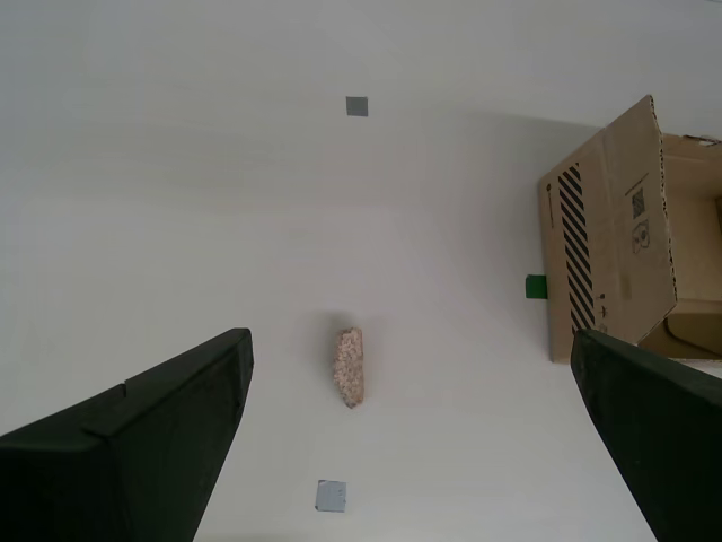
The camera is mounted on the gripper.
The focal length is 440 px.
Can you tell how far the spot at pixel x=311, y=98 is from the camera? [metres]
roughly 0.450m
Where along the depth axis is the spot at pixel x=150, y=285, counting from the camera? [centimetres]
roughly 38.6cm
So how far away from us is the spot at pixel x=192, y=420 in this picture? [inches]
roughly 3.1in
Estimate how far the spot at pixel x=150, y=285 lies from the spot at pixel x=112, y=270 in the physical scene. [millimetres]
roughly 35mm
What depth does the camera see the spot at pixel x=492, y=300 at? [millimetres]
roughly 438mm
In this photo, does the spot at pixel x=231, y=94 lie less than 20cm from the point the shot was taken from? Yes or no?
no
